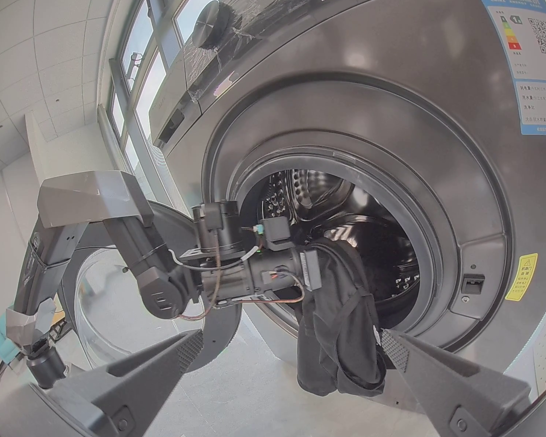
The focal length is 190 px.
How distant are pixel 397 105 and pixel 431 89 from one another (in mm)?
27

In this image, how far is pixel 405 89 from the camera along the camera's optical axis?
3.99 inches

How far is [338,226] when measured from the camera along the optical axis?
545 millimetres

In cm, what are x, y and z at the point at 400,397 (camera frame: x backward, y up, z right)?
(-25.1, -38.3, 27.2)

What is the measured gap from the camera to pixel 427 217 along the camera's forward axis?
13.4 centimetres

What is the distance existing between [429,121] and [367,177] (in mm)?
67

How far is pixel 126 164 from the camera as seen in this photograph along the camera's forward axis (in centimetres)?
293.9

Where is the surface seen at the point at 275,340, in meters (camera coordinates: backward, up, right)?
(-0.483, -0.349, 0.003)

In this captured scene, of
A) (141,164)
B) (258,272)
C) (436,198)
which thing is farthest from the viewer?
(141,164)

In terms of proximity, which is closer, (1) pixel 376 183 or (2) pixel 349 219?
(1) pixel 376 183

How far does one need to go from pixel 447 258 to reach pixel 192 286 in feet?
0.920

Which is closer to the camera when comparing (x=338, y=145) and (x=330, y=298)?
(x=338, y=145)

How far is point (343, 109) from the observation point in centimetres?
14.2

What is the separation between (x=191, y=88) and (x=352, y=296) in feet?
1.146

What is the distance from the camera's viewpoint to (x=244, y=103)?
19.5cm

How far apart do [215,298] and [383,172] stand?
220 mm

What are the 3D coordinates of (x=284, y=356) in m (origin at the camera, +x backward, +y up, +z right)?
(-0.516, -0.436, 0.030)

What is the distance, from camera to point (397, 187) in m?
0.140

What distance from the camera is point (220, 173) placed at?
0.943 ft

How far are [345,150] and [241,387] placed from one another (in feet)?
2.482

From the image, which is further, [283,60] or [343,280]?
[343,280]

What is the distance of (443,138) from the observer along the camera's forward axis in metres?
0.101

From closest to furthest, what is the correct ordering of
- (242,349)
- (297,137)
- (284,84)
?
(284,84) < (297,137) < (242,349)
